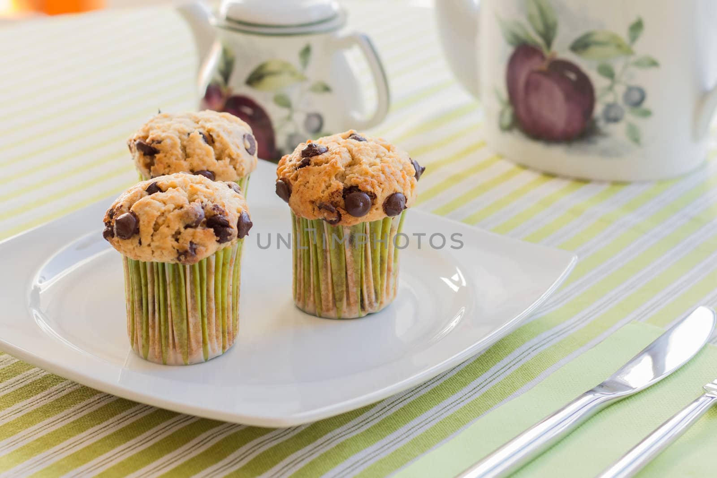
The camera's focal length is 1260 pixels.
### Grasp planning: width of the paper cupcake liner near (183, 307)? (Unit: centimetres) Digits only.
4.8

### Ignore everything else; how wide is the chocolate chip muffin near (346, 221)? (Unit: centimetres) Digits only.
4.5

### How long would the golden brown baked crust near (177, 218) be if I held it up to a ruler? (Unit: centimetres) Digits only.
5.4

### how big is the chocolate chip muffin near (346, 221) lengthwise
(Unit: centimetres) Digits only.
7.7

